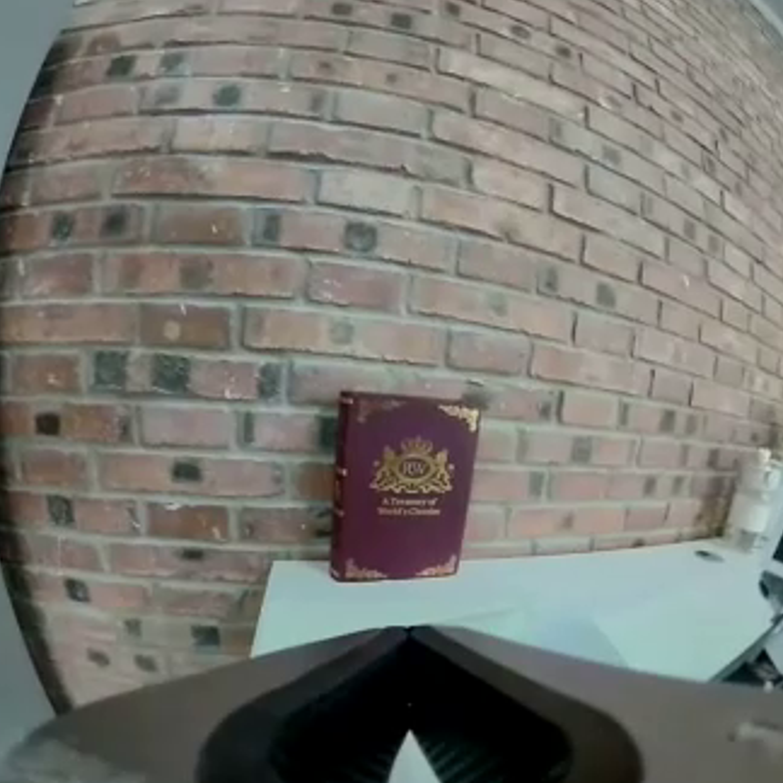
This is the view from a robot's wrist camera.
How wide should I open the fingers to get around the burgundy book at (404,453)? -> Maybe 6.2 inches.
